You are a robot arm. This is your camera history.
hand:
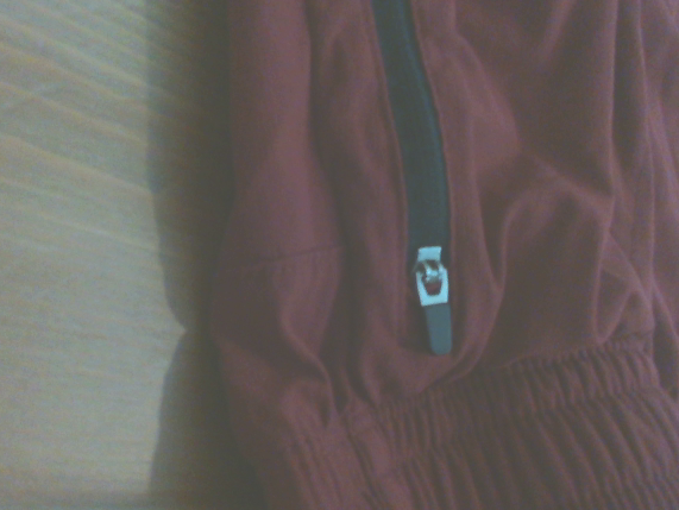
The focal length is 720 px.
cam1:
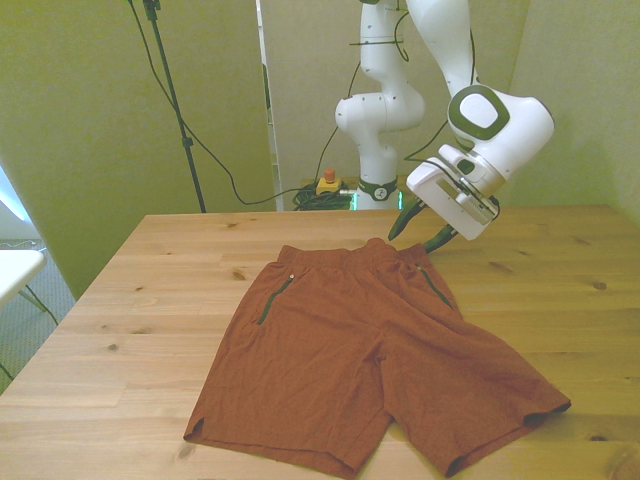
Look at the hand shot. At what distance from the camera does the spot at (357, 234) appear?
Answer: The spot at (357, 234) sits about 0.133 m away.
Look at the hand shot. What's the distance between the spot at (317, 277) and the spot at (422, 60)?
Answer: About 0.049 m apart.
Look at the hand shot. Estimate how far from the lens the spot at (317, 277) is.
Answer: 0.131 m or so.
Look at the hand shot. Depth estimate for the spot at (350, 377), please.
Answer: The camera is 0.138 m from the spot at (350, 377).
